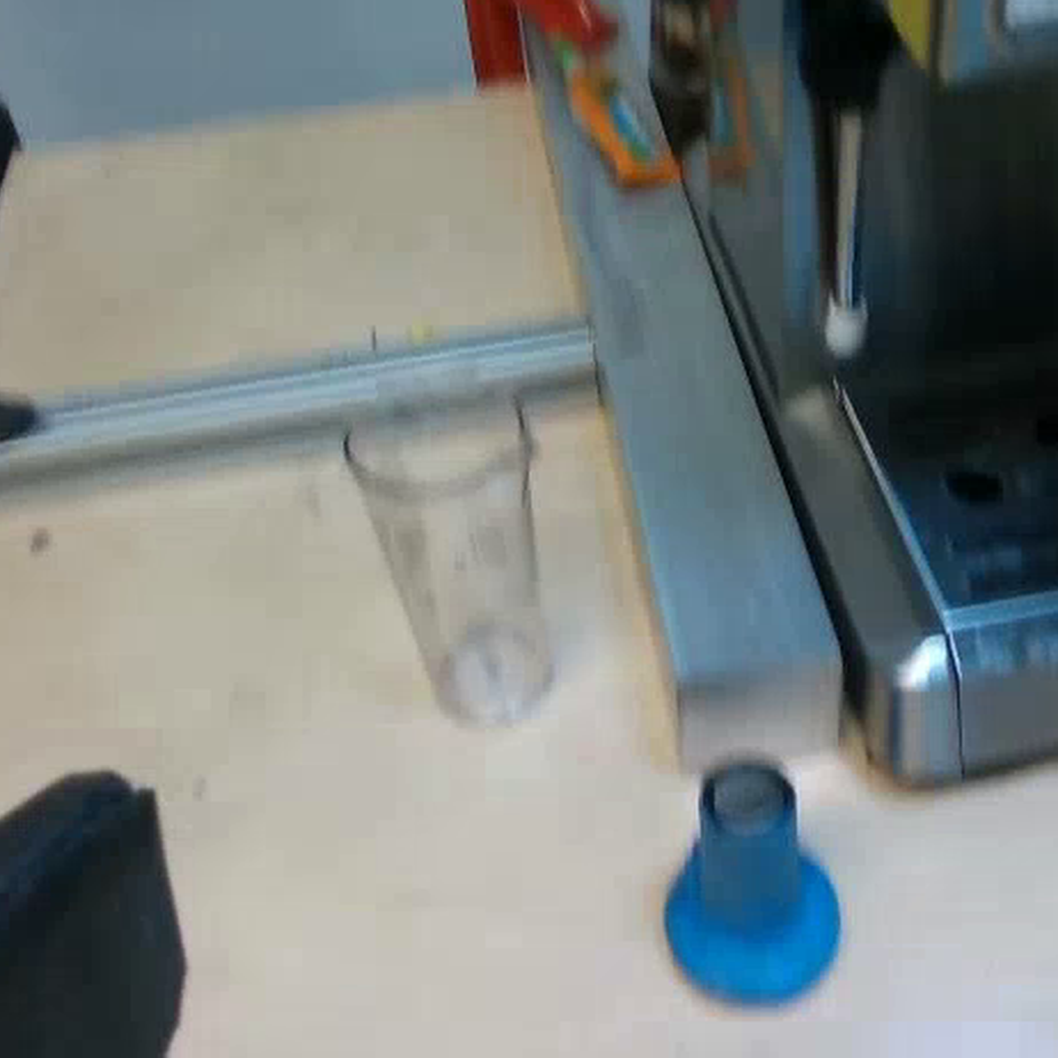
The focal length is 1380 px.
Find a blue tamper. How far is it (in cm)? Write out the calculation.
Pixel: (749, 896)
Edges: (674, 881), (830, 881)
Size in pixels = 830 − 674 = 156 px
Physical size ≈ 4.5 cm
Depth = focal length × physical size ÷ size in pixels = 1380 × 4.5 ÷ 156 = 39.8 cm
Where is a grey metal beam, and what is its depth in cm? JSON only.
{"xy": [690, 417], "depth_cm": 49.0}
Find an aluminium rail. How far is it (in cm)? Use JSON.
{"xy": [243, 395], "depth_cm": 55.8}
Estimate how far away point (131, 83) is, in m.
1.162
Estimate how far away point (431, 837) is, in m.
0.440
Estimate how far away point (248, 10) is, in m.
1.127
